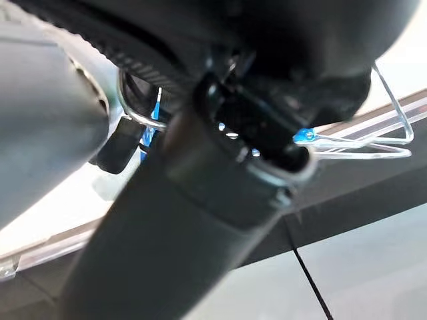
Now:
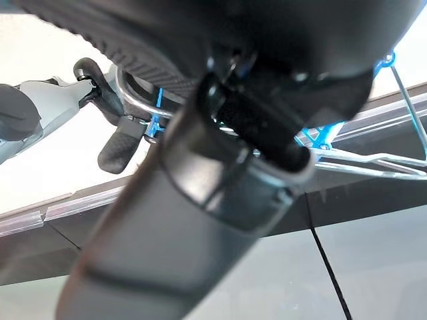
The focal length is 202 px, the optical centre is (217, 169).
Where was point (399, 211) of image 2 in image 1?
[368, 225]
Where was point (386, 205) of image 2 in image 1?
[355, 220]
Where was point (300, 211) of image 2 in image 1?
[280, 234]
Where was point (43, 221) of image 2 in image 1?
[15, 271]
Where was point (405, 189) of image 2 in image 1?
[369, 204]
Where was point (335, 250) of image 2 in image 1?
[318, 269]
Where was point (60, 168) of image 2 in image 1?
[34, 212]
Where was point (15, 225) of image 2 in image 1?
out of view
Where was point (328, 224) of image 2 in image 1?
[308, 244]
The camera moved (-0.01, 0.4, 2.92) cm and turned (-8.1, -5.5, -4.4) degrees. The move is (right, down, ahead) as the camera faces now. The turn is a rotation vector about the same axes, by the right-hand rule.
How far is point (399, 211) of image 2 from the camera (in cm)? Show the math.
Same point in image 1: (368, 225)
Lens distortion: small
With the camera's turn undone = (368, 225) rotated by (8.1, 5.5, 4.4) degrees = (391, 211)
Parallax in x = 391 − 399 = -8 px, too small to triangulate
Depth by eye ≈ 53.2 cm
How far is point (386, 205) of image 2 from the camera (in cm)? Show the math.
Same point in image 1: (355, 220)
Lens distortion: small
With the camera's turn undone = (355, 220) rotated by (8.1, 5.5, 4.4) degrees = (377, 205)
Parallax in x = 377 − 386 = -9 px, too small to triangulate
Depth by eye ≈ 52.5 cm
